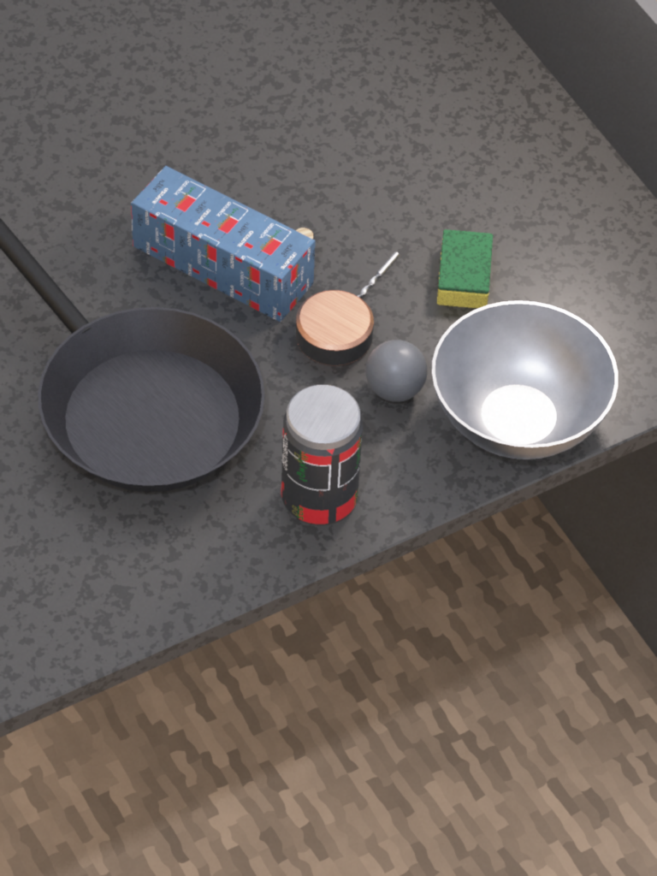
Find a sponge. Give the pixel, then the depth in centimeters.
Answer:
(464,269), 292.0 centimeters

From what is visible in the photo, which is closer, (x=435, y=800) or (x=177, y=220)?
(x=177, y=220)

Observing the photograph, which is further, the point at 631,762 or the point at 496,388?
the point at 631,762

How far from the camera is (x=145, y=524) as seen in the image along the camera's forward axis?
107.76 inches

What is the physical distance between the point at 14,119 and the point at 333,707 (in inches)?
35.95

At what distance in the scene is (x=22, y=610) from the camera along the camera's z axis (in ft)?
8.755

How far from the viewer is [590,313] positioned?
115.30 inches

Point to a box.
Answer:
[222, 243]

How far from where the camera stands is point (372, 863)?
3341mm

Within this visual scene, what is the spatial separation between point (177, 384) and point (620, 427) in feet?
1.580

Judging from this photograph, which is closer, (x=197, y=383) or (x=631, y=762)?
(x=197, y=383)

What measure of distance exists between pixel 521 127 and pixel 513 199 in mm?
115

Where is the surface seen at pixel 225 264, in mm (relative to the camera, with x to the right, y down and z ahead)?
(-113, -191, 2889)

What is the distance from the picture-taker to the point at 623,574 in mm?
3534

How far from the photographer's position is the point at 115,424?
280.9cm

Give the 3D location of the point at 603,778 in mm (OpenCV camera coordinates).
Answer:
(359, 444, 3426)

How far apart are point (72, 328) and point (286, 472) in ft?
1.025

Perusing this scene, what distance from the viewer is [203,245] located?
9.474 ft

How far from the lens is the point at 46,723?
345.0cm
